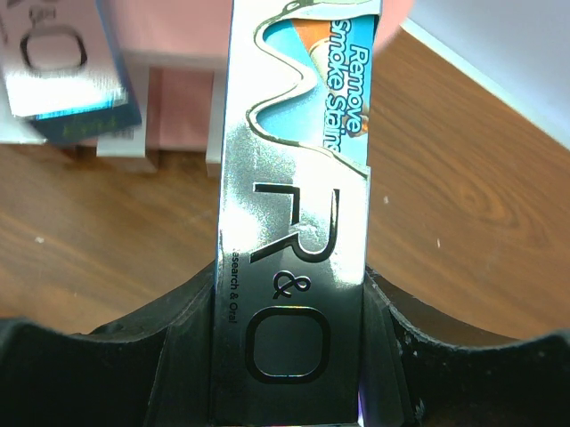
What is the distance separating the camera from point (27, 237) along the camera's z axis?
13.91 inches

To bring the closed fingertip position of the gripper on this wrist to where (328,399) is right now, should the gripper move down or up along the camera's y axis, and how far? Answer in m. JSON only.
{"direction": "down", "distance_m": 0.032}

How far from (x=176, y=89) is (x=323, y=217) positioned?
1.086ft

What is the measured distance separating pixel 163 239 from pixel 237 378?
329 mm

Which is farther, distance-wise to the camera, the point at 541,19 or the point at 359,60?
the point at 541,19

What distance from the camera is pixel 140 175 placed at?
15.07 inches

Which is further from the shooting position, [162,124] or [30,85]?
[162,124]

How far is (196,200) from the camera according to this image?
15.35 inches

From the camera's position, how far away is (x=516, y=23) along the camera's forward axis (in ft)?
1.400

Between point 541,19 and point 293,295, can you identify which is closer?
point 293,295

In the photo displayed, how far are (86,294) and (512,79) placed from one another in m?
0.603

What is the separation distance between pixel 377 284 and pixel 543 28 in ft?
1.579

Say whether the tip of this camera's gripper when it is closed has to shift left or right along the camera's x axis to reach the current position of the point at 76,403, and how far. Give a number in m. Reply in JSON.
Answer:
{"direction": "left", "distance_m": 0.017}

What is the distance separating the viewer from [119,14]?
20.7cm

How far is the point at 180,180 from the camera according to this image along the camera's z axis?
39.0 centimetres

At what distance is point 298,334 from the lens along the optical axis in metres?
0.105

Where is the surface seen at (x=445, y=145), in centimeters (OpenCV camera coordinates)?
(20.3, -9.7, 46.0)

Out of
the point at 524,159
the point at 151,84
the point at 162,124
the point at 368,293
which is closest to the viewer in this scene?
the point at 368,293

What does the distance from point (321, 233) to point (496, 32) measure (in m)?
0.491

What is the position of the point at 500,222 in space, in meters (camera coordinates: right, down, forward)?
(0.276, 0.005, 0.458)

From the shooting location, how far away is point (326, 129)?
109 mm

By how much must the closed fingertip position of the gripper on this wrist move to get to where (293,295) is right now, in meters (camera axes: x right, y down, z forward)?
(0.002, 0.005, -0.044)

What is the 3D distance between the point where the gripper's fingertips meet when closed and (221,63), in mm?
143

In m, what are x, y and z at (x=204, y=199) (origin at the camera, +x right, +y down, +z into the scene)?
(-0.098, -0.022, 0.392)

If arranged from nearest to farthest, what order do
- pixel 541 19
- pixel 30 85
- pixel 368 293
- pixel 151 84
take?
pixel 368 293, pixel 30 85, pixel 151 84, pixel 541 19

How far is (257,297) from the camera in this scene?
0.350 ft

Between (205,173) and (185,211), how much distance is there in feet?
0.156
